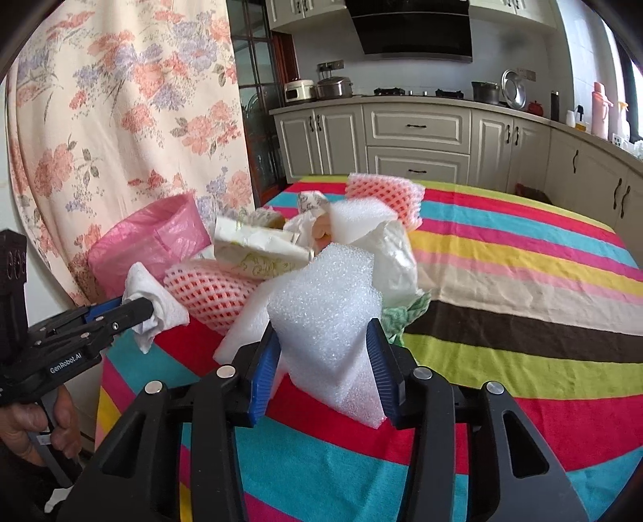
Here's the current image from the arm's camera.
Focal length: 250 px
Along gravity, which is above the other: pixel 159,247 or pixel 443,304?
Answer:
Pixel 159,247
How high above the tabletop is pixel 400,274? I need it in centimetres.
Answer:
Around 5.7 centimetres
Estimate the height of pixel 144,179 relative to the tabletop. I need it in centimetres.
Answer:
Around 13.6 centimetres
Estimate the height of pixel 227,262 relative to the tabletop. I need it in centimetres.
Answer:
Around 6.8 centimetres
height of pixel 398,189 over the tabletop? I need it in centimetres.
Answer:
Around 7.2 centimetres
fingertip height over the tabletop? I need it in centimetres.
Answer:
Around 7.7 centimetres
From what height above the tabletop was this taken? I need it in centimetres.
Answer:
Around 18.4 centimetres
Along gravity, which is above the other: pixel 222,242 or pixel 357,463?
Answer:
Pixel 222,242
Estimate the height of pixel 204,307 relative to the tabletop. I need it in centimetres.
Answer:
Around 5.0 centimetres
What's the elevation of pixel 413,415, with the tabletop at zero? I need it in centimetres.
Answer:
Around 10.9 centimetres
